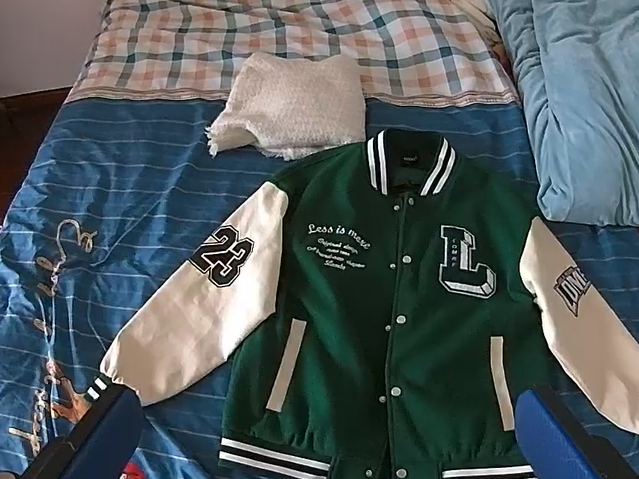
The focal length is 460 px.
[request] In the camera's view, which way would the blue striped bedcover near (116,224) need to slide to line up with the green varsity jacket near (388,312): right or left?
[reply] right
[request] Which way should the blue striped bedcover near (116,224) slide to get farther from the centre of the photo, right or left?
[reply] left
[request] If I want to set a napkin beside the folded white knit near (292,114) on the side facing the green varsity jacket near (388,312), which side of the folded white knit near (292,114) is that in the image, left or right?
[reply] right
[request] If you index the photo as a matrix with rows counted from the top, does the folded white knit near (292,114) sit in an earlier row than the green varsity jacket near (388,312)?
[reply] yes
